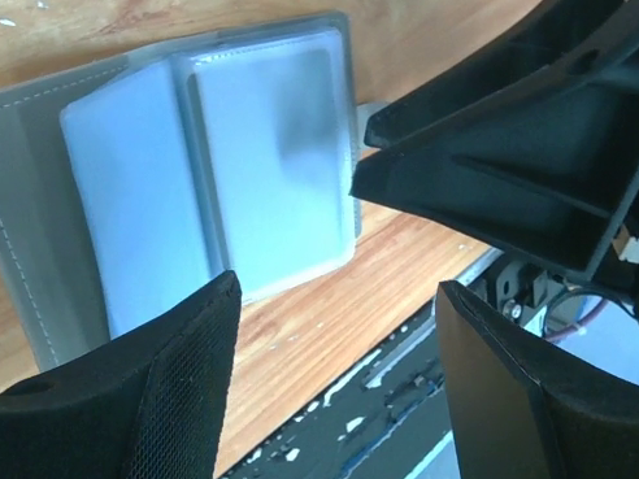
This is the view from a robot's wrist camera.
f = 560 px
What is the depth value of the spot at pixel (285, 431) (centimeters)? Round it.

29 centimeters

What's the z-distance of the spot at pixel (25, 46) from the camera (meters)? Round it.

0.16 meters

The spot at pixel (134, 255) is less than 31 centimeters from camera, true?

Yep

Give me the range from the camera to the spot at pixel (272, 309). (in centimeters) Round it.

26 centimeters

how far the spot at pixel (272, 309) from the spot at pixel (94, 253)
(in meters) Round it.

0.09 meters

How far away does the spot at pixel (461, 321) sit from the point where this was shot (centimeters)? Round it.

12 centimeters

